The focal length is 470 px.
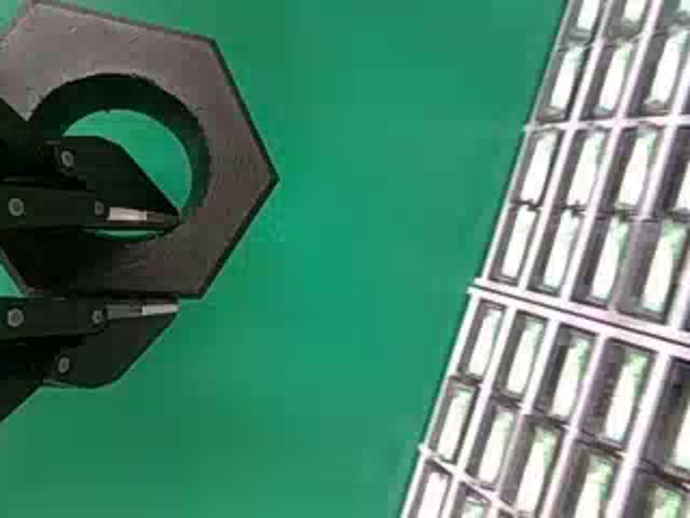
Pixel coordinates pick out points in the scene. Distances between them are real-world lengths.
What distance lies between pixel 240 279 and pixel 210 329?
40mm

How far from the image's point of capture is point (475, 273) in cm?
45.2

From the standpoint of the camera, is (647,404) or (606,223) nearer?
(647,404)

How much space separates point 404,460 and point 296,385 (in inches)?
6.14

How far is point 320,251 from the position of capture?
1.175 feet

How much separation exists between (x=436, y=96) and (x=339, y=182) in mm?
119

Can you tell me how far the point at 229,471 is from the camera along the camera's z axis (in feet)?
1.158

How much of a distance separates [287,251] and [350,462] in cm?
20.2

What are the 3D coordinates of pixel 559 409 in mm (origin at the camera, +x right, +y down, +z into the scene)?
(167, 117, 352)

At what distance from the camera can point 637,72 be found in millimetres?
377

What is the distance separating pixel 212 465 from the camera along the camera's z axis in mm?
345

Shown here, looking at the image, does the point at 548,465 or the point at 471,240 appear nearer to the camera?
the point at 548,465

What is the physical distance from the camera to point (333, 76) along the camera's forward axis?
0.337 meters

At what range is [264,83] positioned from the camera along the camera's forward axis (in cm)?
31.2

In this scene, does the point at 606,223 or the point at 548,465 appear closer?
the point at 548,465

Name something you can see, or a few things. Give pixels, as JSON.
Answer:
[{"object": "nut", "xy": [233, 162]}]

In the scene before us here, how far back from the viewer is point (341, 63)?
13.34 inches

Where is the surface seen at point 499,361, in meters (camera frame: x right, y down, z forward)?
(0.136, 0.091, 0.405)
